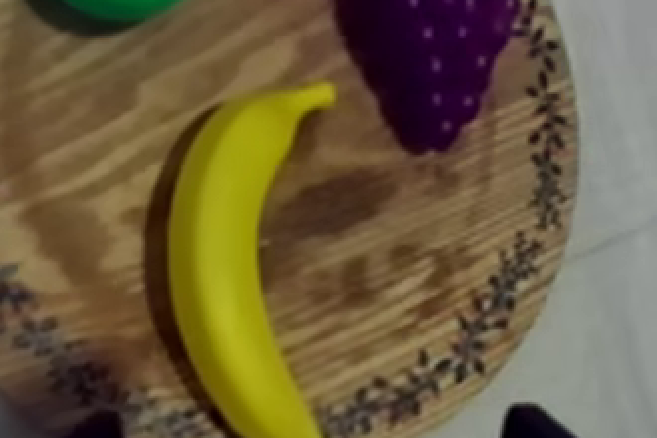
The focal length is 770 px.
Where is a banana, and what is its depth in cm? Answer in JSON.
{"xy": [243, 142], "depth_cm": 28.8}
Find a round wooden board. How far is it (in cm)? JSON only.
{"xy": [40, 110], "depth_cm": 28.5}
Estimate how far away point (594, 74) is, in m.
0.403
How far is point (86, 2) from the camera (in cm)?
25.8
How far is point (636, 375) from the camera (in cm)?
41.3
